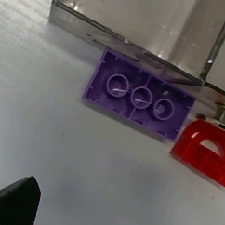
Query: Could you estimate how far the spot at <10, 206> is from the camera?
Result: Its depth is about 12.5 cm.
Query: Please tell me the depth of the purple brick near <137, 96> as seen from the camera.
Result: The purple brick near <137, 96> sits about 21.8 cm away.
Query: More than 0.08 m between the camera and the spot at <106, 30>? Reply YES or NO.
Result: YES.
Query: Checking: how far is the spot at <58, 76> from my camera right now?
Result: 22.6 cm from the camera.
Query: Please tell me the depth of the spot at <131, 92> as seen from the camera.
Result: It's 21.6 cm away.
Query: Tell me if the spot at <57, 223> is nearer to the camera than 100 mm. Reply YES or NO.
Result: NO.
